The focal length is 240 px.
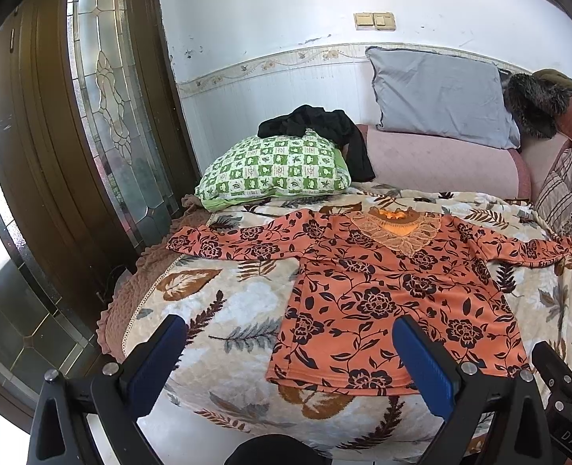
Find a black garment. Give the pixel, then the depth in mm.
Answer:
[328, 129], 831 mm

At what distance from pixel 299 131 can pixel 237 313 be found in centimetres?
65.0

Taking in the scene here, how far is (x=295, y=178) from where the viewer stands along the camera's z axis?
0.754m

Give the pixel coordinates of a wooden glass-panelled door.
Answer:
[90,132]

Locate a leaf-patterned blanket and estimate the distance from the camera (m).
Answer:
(225, 303), 0.489 m

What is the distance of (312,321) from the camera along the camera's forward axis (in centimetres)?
41.6

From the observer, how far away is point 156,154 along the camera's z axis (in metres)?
1.064

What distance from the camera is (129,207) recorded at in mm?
955

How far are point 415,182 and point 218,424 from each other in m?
0.964

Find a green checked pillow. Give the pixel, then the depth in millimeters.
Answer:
(277, 168), 756 millimeters

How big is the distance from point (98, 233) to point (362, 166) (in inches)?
42.20

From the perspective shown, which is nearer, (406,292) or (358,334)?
(358,334)

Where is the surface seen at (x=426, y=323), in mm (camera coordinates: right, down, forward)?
(241, 152, 344)

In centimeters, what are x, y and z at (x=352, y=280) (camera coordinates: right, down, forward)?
(13.2, 9.3, 45.8)

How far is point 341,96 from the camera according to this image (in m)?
0.951

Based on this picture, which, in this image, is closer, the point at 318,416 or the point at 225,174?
the point at 318,416

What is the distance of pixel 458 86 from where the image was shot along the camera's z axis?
0.639 metres

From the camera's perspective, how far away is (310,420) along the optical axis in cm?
29.6

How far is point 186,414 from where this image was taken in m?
0.503

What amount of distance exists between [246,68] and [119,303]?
1145 mm

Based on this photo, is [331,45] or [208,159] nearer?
[331,45]
